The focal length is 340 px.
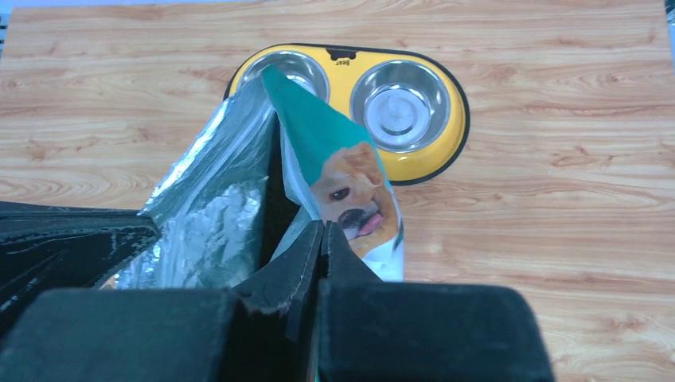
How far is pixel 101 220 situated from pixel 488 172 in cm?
48.0

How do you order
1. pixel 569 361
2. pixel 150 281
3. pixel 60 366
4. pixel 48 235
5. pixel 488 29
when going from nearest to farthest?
pixel 60 366, pixel 48 235, pixel 150 281, pixel 569 361, pixel 488 29

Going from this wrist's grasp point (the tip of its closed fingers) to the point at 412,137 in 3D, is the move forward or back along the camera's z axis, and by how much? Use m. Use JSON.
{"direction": "forward", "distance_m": 0.345}

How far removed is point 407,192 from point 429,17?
0.290 metres

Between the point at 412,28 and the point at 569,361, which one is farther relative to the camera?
the point at 412,28

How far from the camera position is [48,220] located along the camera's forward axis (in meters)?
0.129

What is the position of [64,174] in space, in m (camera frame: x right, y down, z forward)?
(-0.439, -0.023, 0.551)

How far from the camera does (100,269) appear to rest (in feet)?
0.481

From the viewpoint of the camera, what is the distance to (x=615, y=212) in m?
0.472

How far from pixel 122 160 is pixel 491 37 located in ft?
2.039

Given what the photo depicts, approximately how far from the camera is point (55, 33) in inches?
23.78

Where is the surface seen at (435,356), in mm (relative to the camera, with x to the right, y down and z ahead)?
(9, 15, 30)

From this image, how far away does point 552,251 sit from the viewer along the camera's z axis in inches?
18.48

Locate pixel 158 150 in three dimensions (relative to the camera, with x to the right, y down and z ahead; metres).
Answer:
(-0.283, -0.061, 0.546)

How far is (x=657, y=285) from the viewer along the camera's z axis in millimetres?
450

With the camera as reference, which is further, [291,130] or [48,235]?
[291,130]

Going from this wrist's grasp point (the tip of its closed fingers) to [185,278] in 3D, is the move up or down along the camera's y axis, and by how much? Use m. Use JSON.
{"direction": "down", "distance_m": 0.024}

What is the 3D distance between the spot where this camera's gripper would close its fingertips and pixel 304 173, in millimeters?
34

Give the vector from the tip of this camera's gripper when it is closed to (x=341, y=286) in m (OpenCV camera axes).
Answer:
(0.007, -0.008, -0.115)

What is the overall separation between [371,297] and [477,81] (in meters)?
0.564

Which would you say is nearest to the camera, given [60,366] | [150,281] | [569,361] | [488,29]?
[60,366]

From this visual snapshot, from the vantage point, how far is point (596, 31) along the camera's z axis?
522mm

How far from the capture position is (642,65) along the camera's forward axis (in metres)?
0.507

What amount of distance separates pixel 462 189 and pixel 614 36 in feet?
1.114

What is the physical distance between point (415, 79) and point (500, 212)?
22.7 cm

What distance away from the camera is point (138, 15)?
0.596 m

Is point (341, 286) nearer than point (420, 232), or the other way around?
point (341, 286)
